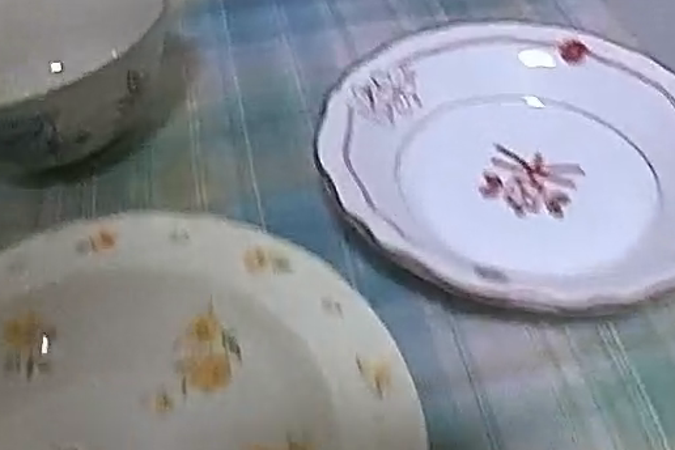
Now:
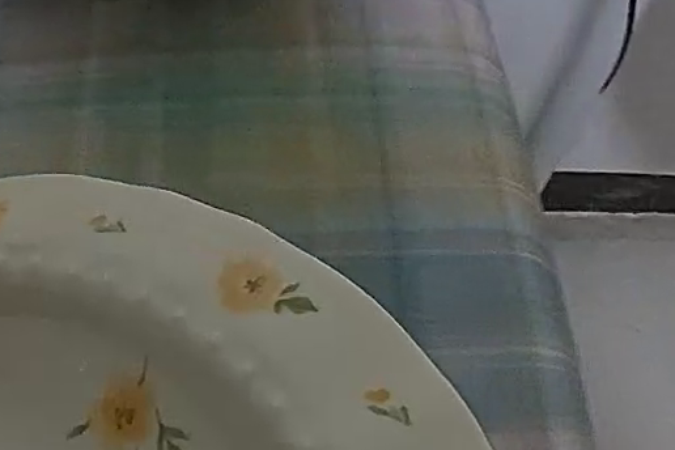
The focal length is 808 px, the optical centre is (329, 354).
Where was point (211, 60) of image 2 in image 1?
[666, 352]
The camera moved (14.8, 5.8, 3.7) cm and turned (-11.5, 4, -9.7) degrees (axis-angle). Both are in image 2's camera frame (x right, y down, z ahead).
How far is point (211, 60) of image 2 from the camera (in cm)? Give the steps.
Same point in image 1: (666, 352)
Lens distortion: too large to triangulate
Depth by eye ≈ 24.9 cm
